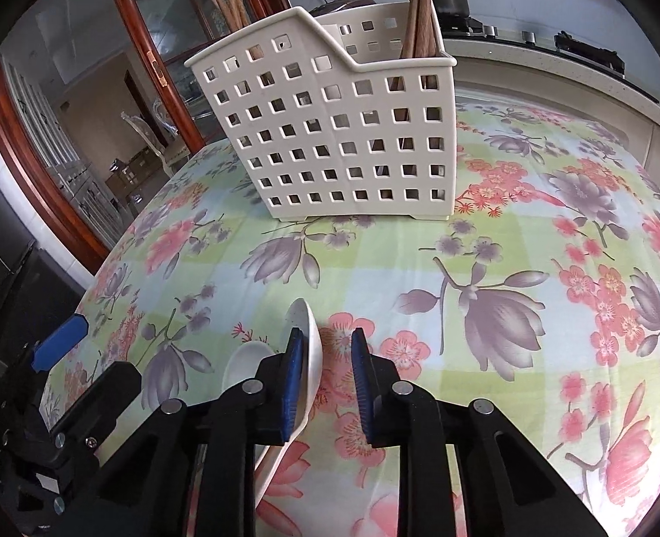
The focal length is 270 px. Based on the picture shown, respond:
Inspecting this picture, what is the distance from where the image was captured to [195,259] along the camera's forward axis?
223mm

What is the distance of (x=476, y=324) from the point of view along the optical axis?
0.120 m

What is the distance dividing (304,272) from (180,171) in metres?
0.437

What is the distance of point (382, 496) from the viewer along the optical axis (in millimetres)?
81

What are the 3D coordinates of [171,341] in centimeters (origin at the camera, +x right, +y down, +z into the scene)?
(-11.9, 5.4, 16.9)

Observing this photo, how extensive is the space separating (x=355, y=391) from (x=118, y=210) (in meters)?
4.442

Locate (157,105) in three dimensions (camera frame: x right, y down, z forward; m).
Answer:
(-2.068, -1.974, 2.248)

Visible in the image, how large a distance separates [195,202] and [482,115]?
401 millimetres

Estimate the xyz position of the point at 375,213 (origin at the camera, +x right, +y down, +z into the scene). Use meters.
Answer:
(0.032, -0.039, 0.181)

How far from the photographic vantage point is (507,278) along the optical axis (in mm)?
130

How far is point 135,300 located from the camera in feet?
0.710

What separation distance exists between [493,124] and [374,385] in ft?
1.105

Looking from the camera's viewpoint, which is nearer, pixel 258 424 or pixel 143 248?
pixel 258 424

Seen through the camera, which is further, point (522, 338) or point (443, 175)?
point (443, 175)

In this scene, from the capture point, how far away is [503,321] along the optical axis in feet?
0.379

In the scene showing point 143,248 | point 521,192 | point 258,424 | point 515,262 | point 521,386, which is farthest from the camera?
point 143,248

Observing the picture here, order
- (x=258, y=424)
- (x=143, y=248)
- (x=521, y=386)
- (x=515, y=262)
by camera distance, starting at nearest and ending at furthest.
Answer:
(x=258, y=424) < (x=521, y=386) < (x=515, y=262) < (x=143, y=248)

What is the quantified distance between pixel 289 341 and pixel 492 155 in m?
0.246

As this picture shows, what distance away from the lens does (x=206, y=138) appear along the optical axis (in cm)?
117.1

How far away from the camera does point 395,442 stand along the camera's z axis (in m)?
0.063

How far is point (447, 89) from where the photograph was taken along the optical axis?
99 millimetres

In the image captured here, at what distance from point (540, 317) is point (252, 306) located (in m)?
0.176

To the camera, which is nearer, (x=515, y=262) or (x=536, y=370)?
(x=536, y=370)
